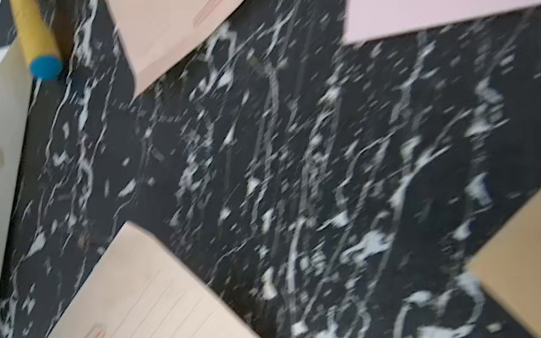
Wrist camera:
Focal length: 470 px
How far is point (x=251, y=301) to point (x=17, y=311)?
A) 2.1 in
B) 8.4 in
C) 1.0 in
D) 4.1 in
B) 8.4 in
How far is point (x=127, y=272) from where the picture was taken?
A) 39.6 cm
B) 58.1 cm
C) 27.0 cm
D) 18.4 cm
C) 27.0 cm
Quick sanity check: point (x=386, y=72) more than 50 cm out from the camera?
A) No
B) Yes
A) No
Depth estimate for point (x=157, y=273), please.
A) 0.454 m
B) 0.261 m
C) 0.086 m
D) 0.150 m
B) 0.261 m
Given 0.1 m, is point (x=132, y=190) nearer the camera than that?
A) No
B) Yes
A) No
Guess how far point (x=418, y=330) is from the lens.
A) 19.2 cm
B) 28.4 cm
A) 19.2 cm
